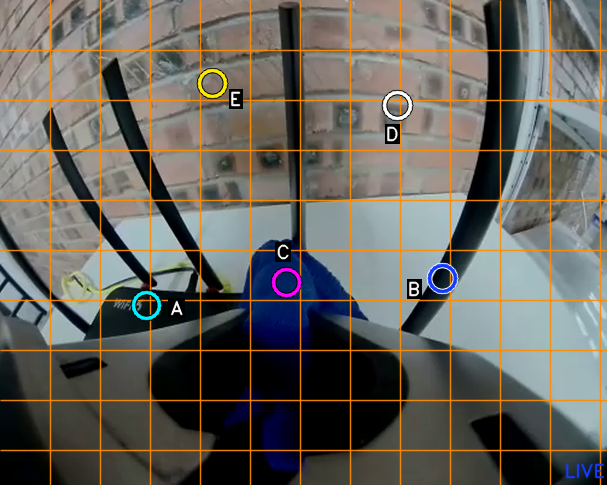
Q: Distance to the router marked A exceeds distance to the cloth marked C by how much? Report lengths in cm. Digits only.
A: 2.9
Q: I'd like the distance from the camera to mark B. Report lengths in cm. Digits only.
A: 7.1
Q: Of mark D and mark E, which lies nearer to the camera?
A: mark E
